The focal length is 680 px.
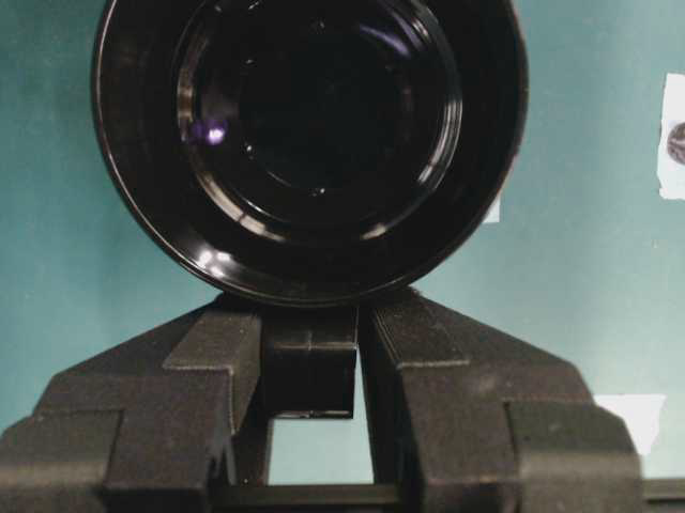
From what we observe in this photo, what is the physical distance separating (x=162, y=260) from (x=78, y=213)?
0.086ft

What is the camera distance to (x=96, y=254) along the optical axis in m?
0.189

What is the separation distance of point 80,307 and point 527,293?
0.124 m

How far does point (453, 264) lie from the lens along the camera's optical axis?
0.185 meters

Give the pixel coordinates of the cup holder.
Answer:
(309,138)

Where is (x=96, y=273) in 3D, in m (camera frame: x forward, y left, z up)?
(0.190, 0.065, -0.006)

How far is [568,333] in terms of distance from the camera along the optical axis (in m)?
0.187

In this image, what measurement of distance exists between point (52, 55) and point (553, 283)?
14.7 cm

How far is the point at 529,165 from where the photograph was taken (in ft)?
0.587

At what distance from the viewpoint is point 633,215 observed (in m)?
0.180

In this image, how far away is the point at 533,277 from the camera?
0.605 ft

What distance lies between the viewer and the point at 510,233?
18.3 centimetres

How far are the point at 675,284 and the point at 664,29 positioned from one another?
6.7cm

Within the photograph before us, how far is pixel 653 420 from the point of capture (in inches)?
7.48

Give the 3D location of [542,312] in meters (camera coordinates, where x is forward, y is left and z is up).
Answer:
(0.186, -0.058, -0.017)
